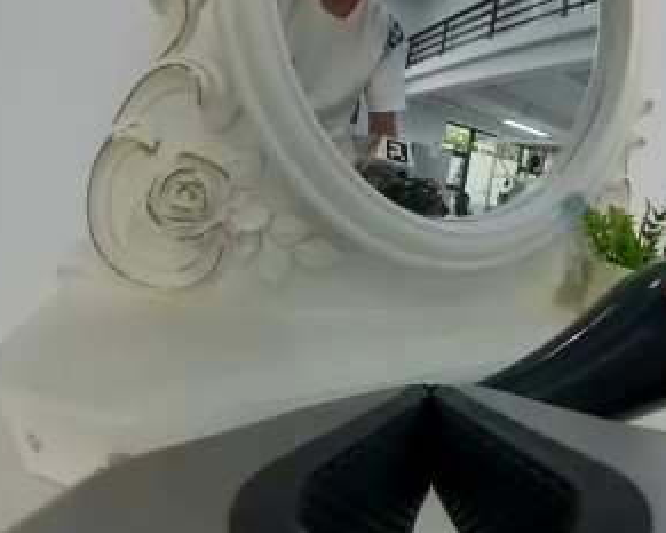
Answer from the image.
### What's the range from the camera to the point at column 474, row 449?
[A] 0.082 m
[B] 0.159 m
A

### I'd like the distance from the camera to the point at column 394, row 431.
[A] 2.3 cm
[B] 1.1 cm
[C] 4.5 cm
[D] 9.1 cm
D

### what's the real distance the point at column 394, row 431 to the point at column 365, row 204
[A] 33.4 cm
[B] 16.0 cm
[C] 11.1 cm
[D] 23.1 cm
D

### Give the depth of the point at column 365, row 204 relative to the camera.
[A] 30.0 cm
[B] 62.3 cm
A

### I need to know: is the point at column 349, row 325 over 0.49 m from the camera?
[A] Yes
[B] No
B

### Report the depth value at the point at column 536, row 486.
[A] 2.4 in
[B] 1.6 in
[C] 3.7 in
A

